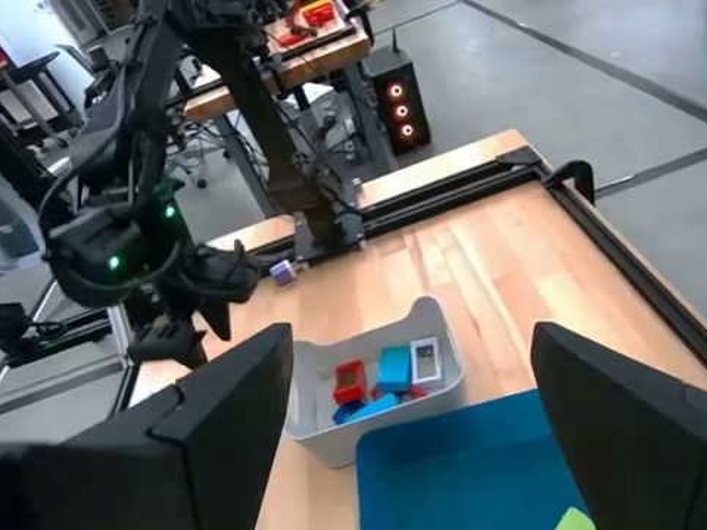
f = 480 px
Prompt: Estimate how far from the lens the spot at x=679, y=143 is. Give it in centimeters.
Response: 198.8 centimeters

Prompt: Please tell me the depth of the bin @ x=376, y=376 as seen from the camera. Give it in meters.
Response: 0.582 meters

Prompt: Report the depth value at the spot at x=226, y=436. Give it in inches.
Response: 2.8 inches

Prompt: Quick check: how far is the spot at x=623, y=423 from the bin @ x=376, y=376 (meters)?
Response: 0.521 meters

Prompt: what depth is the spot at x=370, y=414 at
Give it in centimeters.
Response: 46.0 centimeters

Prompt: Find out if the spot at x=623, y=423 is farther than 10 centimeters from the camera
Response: no

